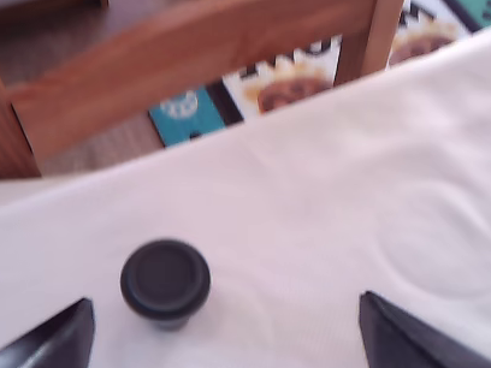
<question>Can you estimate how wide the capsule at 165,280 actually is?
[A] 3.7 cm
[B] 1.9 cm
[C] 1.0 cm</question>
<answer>A</answer>
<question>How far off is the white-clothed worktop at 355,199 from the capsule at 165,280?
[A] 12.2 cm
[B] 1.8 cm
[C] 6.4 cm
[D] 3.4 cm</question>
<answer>A</answer>
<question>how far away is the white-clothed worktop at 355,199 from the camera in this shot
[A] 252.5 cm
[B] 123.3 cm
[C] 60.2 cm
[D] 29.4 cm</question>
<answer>D</answer>
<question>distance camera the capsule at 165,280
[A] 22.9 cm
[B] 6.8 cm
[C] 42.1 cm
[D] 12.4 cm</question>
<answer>A</answer>
